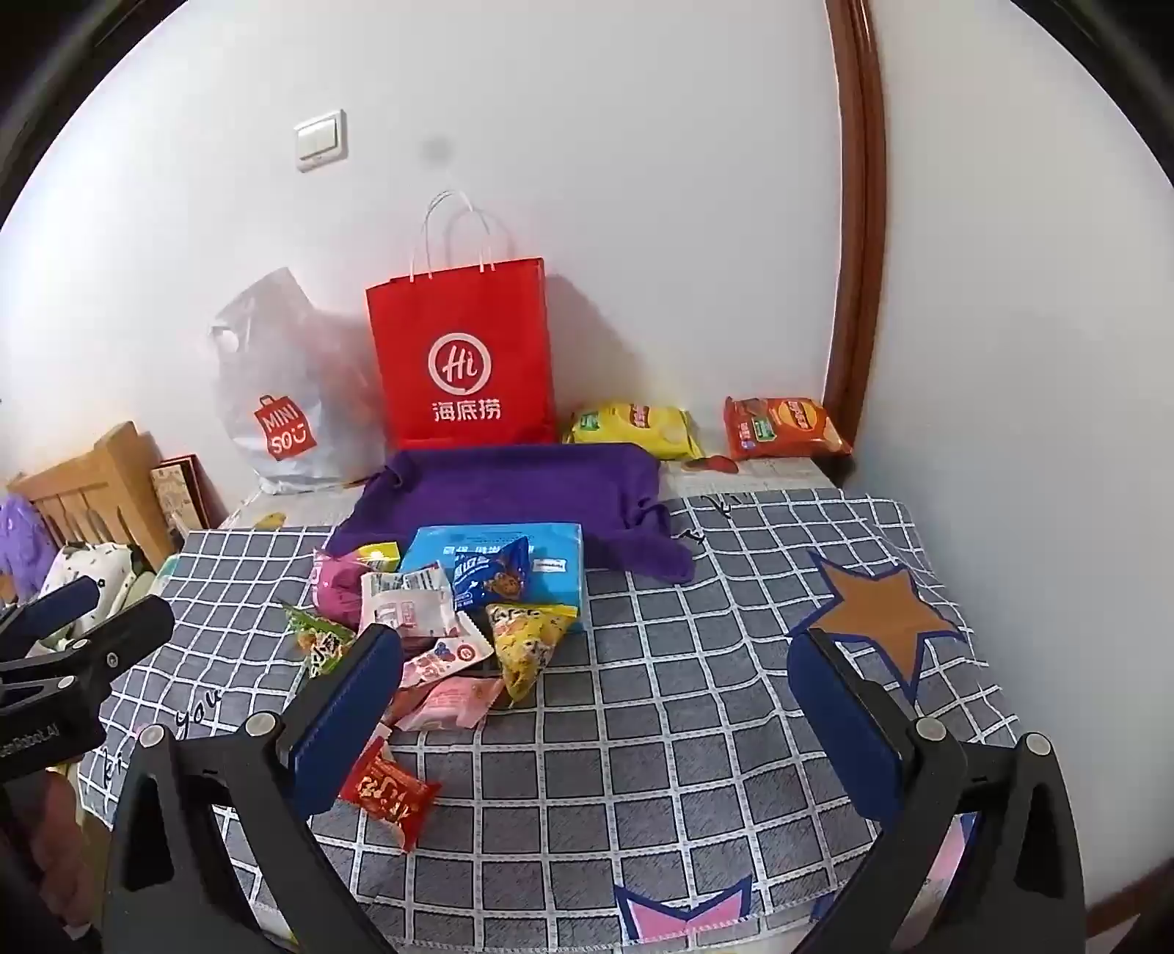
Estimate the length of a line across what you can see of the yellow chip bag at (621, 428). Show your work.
Physical size ≈ 17.0 cm
Edge pixels: (572, 424), (693, 436)
Apparent size = √((693 − 572)² + (436 − 424)²) = 122 px
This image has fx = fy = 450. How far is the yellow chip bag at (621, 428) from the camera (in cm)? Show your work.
Depth = focal length × physical size ÷ apparent size = 450 × 17.0 ÷ 122 = 62.7 cm
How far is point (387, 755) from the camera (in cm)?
24.4
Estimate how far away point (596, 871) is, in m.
0.198
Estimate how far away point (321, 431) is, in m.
0.527
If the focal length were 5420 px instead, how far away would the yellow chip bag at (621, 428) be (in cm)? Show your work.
Depth = focal length × physical size ÷ apparent size = 5420 × 17.0 ÷ 122 = 755.2 cm
